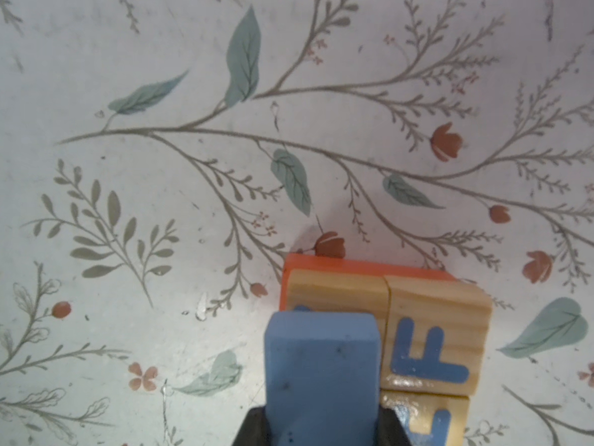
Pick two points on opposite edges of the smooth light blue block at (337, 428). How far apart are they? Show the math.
Real span ≈ 2.7 cm
Opposite edges: (270, 428), (375, 428)
Span in pixels = 375 - 270 = 105 px
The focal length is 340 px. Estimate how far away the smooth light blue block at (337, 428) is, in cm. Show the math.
Distance from the camera = focal length · real span / span in pixels = 340 · 2.7 / 105 = 8.7 cm
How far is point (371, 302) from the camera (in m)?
0.097
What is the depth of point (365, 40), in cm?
11.1
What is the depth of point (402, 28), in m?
0.110
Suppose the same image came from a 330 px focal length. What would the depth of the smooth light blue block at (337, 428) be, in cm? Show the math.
Distance from the camera = focal length · real span / span in pixels = 330 · 2.7 / 105 = 8.5 cm
